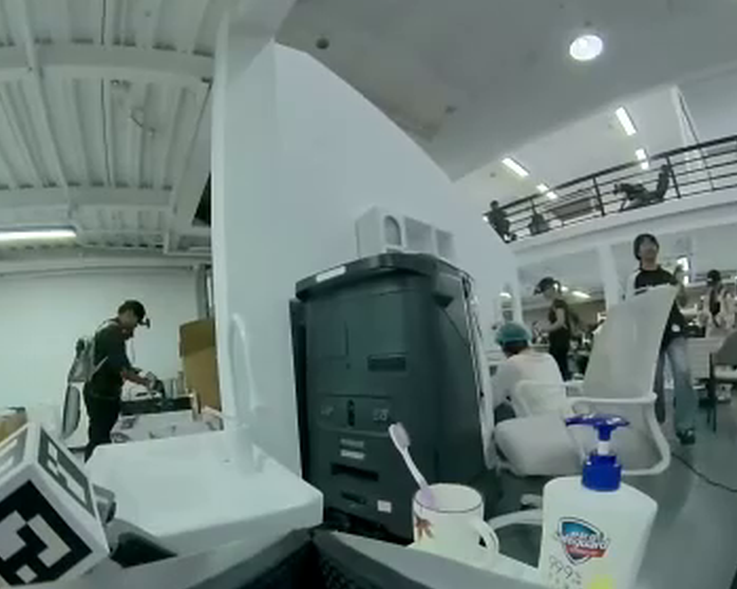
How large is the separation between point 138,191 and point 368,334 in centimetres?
302.6

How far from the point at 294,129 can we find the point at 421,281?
1.98 m

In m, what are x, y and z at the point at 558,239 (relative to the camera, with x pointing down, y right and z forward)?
(-1.009, 3.140, 5.192)

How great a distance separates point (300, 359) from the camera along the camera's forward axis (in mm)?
1154

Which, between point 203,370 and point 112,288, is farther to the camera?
point 112,288

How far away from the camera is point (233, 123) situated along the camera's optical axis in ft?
3.89

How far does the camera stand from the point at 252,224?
114.1cm

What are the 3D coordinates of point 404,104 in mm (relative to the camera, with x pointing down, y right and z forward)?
(-3506, 720, 5819)

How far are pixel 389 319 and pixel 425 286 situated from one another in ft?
0.48

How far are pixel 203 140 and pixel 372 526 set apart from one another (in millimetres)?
2491

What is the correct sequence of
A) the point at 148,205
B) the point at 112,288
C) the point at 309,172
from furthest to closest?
the point at 112,288
the point at 148,205
the point at 309,172

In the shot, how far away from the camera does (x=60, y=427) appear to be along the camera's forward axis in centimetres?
259.6

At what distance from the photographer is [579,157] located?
221.52 inches

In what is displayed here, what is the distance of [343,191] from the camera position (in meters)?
2.56

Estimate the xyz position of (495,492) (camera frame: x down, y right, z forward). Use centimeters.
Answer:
(76.5, 54.4, 110.4)

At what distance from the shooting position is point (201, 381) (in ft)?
6.17

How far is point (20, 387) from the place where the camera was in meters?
2.41

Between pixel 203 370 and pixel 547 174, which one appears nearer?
pixel 203 370

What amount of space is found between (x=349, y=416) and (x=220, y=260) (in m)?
0.72

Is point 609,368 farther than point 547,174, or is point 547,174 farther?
point 547,174

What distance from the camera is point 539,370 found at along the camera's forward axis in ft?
5.34

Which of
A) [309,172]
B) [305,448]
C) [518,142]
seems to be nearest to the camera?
[305,448]

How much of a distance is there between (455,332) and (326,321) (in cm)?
42.4
